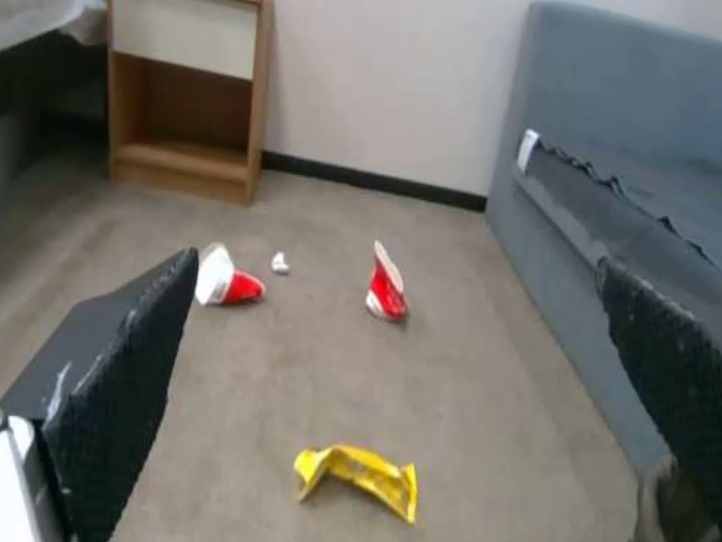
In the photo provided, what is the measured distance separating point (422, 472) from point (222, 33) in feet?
2.95

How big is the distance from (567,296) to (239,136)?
0.96 m

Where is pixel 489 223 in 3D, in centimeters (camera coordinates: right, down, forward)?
(42.4, -11.7, 158.4)

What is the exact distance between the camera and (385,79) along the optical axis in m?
1.51

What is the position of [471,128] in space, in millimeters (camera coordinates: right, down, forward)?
(366, -356, 1586)

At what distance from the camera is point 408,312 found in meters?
1.05

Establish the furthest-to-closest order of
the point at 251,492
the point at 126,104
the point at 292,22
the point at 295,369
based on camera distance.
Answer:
the point at 292,22 > the point at 126,104 > the point at 295,369 > the point at 251,492

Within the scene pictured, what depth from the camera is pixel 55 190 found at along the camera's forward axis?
1.10m

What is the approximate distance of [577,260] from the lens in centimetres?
102.4

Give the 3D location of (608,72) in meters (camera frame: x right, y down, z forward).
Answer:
(0.718, -0.432, 1.390)

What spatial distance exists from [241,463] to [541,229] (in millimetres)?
876

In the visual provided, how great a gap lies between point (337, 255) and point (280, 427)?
0.53 metres

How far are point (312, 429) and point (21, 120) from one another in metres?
0.96

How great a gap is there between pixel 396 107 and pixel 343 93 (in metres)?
0.18

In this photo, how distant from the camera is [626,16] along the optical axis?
1.38m

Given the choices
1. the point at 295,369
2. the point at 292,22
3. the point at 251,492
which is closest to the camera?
the point at 251,492

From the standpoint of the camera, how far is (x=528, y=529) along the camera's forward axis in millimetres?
670

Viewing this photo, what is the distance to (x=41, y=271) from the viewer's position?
2.781 ft

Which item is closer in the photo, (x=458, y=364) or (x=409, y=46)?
(x=458, y=364)

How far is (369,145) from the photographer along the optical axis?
1583 millimetres

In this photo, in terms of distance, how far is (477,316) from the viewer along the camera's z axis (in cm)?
111.1

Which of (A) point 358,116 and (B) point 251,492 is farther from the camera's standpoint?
(A) point 358,116

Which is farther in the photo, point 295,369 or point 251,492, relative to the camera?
point 295,369
